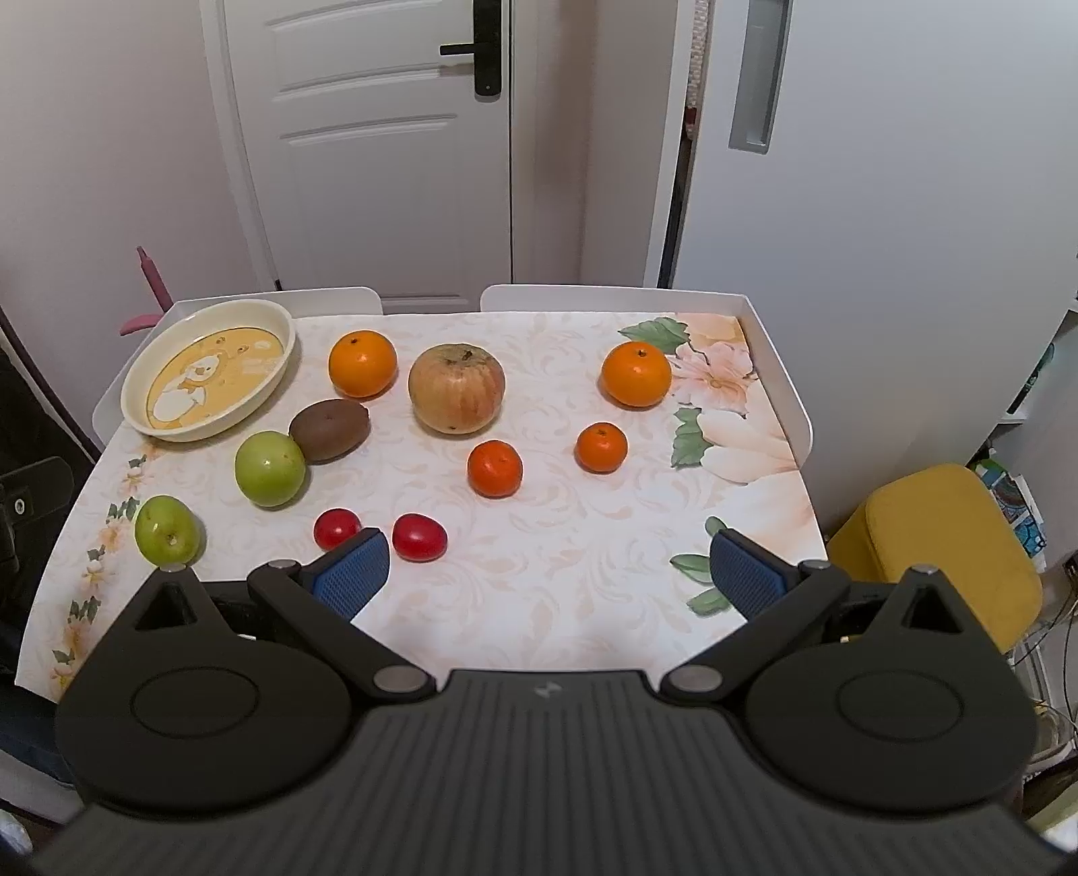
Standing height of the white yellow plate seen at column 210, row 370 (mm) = 34
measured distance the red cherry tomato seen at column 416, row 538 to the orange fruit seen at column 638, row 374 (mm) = 213
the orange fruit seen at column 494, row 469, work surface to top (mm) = 30
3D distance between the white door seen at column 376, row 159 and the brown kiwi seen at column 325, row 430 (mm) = 1110
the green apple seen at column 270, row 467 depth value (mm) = 313
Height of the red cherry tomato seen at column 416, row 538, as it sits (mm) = 23
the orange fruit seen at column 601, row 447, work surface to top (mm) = 29
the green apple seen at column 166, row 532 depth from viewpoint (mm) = 270
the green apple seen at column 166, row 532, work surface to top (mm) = 48
